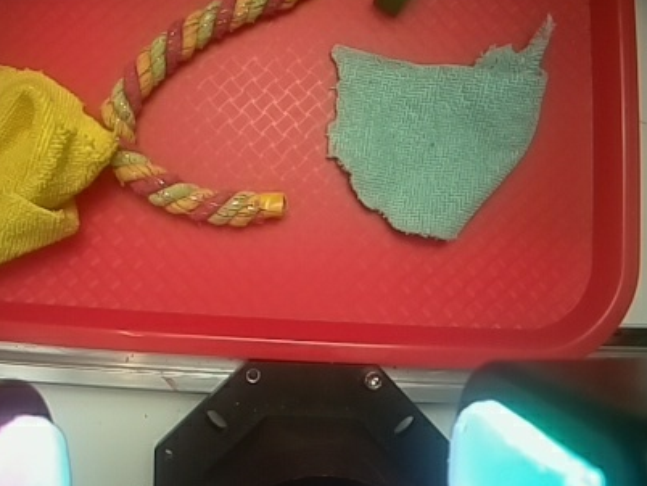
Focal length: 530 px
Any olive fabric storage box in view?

Nope.

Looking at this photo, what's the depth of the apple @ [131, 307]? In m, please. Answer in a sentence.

I don't see the apple anywhere in the frame.

how far is it the red tray @ [239, 303] to pixel [559, 201]
In m, please. Tell me briefly.

roughly 0.185 m

